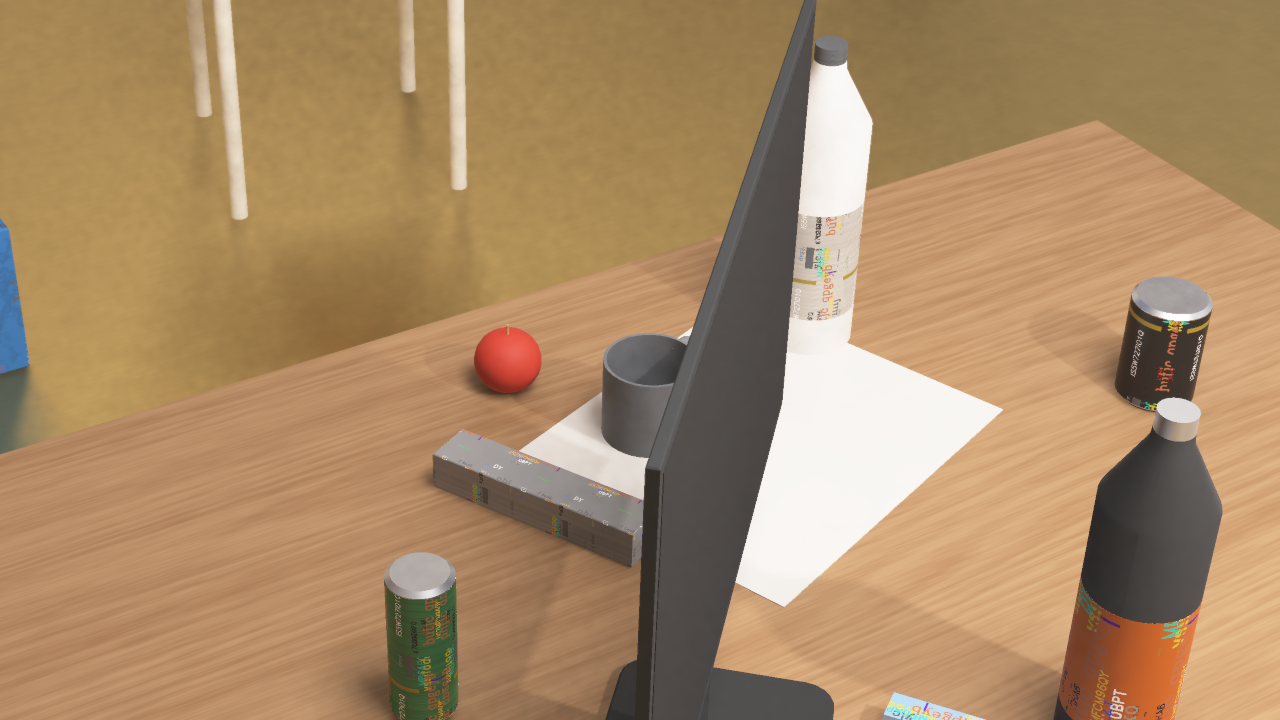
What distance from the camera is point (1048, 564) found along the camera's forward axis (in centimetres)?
182.6

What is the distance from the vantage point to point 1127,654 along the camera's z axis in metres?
1.550

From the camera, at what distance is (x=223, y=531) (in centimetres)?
182.8

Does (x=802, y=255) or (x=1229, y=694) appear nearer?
(x=1229, y=694)

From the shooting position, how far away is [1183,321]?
1955mm

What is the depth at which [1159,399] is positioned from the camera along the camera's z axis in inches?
78.91

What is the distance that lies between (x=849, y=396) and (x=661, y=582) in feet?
2.947

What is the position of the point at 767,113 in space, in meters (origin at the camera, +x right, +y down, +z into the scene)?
(0.084, -0.162, 1.406)

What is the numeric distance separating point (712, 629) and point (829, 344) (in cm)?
66.7

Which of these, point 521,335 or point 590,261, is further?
point 590,261

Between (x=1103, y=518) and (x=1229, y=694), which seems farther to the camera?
(x=1229, y=694)

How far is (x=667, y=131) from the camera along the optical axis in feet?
12.820

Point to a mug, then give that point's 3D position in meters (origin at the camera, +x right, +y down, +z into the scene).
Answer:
[632,401], at (-0.007, 0.037, 1.899)

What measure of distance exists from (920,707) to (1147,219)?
860 mm

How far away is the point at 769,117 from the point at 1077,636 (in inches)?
18.49

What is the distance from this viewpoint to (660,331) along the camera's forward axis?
6.906 ft

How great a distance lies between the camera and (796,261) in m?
2.022

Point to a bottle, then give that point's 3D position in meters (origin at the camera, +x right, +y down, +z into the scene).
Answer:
[1142,577], at (0.354, 0.153, 1.509)

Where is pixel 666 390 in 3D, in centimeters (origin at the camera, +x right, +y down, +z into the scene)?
(2.3, 2.7, 189.1)
